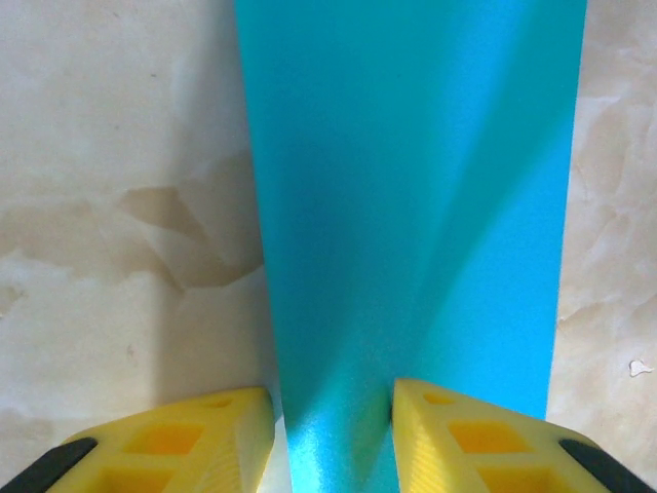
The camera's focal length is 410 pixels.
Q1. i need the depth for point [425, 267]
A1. 9.7 centimeters

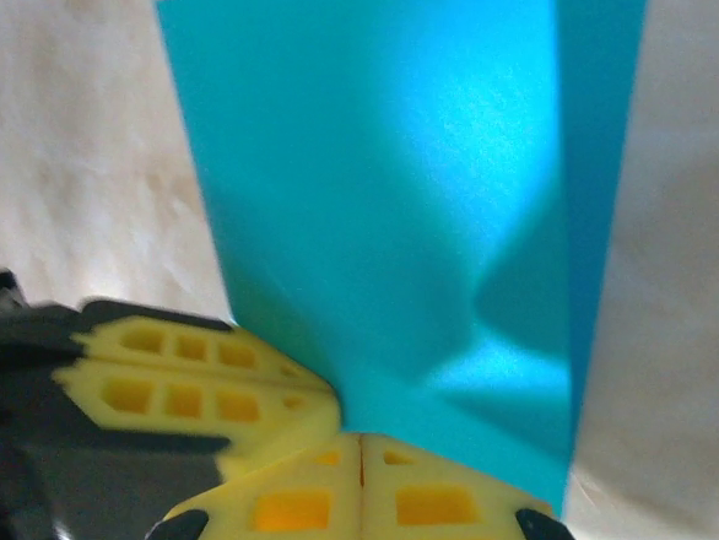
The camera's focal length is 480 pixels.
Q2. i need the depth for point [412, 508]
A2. 7.2 centimeters

